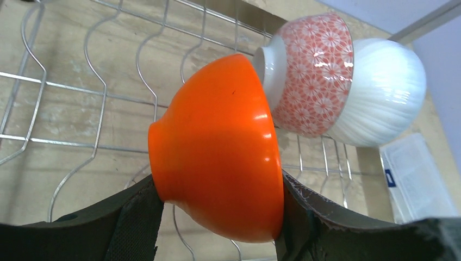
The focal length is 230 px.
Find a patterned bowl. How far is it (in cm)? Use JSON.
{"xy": [303, 64], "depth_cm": 17.7}
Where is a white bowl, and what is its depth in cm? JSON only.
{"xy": [385, 101], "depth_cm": 20.5}
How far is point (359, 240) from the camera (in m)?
0.051
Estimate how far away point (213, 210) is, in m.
0.102
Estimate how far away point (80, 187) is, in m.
0.190
